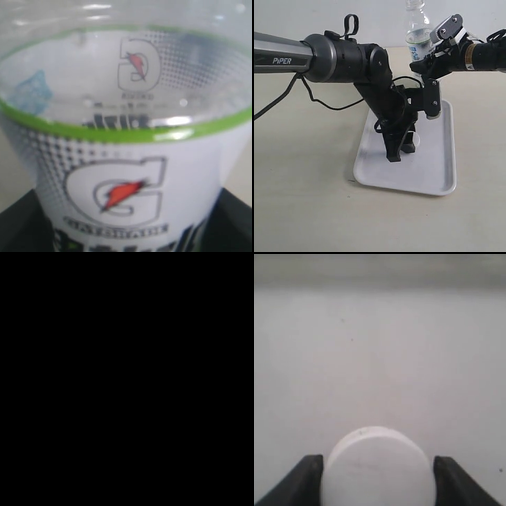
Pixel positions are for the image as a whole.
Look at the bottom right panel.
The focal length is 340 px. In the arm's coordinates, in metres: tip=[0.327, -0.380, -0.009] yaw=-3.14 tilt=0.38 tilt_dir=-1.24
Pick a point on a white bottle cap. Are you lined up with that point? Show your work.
White bottle cap: pixel (378, 497)
Where the gripper would land: (388, 469)
Offset right in the picture ≈ 0.001 m
Offset up in the picture ≈ 0.002 m
Picture right, in the arm's axes = (cos(yaw), sin(yaw)) = (cos(-3.14), sin(-3.14)) = (-1.000, -0.002)
Picture up, in the arm's axes = (-sin(yaw), cos(yaw)) = (0.002, -1.000)
Move = offset right * picture right + offset up * picture up = 0.001 * (-1.000, -0.002) + 0.002 * (0.002, -1.000) = (-0.001, -0.002) m
New position = tip + move = (0.327, -0.380) + (-0.001, -0.002) = (0.326, -0.382) m
Length of the move = sqrt((-0.001)^2 + (-0.002)^2) = 0.002 m
Lined up (within 0.02 m)? 0.002 < 0.02, so yes
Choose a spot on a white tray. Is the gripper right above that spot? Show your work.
White tray: pixel (379, 345)
Where the gripper would land: (388, 469)
Offset right in the picture ≈ -0.004 m
Offset up in the picture ≈ 0.052 m
Picture right, in the arm's axes = (cos(yaw), sin(yaw)) = (cos(-3.14), sin(-3.14)) = (-1.000, -0.002)
Picture up, in the arm's axes = (-sin(yaw), cos(yaw)) = (0.002, -1.000)
Move = offset right * picture right + offset up * picture up = -0.004 * (-1.000, -0.002) + 0.052 * (0.002, -1.000) = (0.004, -0.052) m
New position = tip + move = (0.327, -0.380) + (0.004, -0.052) = (0.331, -0.432) m
Length of the move = sqrt(0.004^2 + (-0.052)^2) = 0.052 m
Lined up (within 0.02 m)? 0.052 >= 0.02, so no
